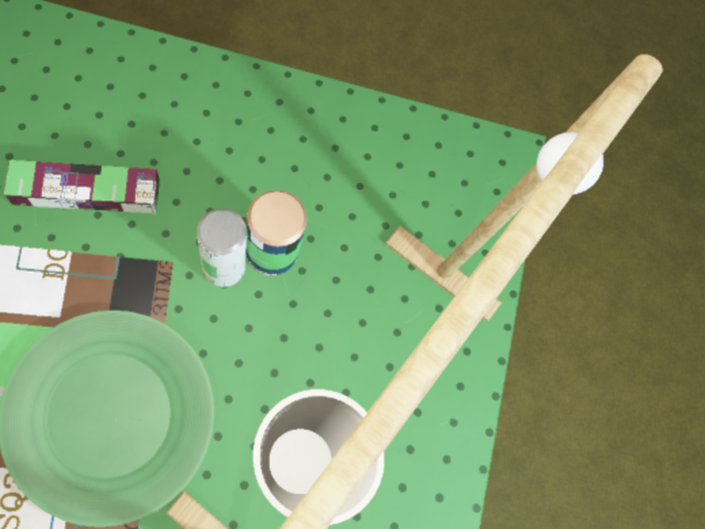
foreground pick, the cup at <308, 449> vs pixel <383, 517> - the cup at <308, 449>
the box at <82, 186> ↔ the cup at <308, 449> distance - 20 inches
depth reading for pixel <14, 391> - 30 inches
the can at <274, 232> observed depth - 29 inches
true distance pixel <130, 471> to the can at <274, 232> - 12 inches
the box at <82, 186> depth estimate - 32 inches
